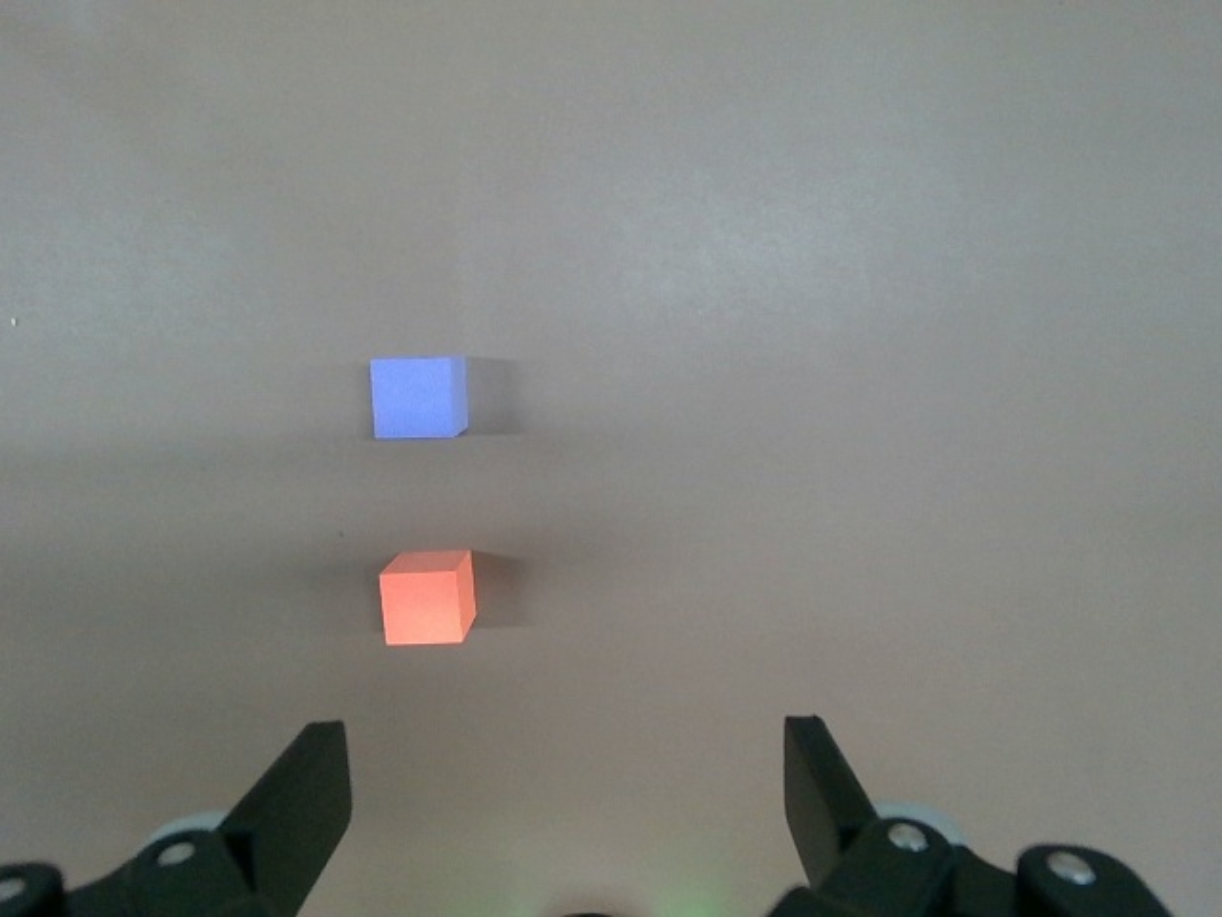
- Can I get the width of the orange block @ column 426, row 583, in cm?
- 7.2cm
- Report the depth value at the blue block @ column 417, row 390. In cm, please.
- 55.5cm
- How far is the orange block @ column 426, row 583 from the blue block @ column 417, row 390, in cm?
- 15.2cm
